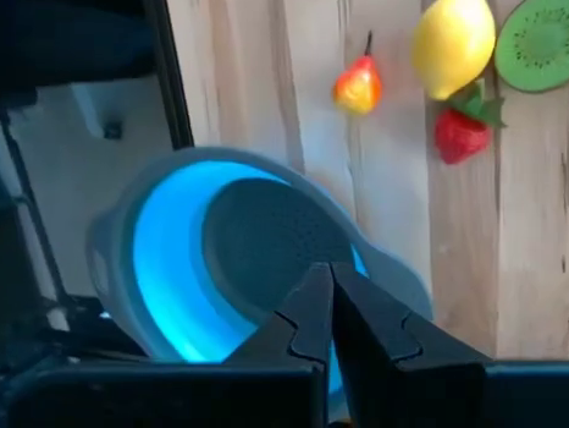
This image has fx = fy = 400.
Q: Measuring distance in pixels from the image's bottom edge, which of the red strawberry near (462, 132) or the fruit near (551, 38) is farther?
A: the fruit
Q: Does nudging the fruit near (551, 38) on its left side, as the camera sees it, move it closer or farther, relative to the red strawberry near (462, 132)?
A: farther
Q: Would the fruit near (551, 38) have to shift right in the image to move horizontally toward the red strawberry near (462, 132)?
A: no
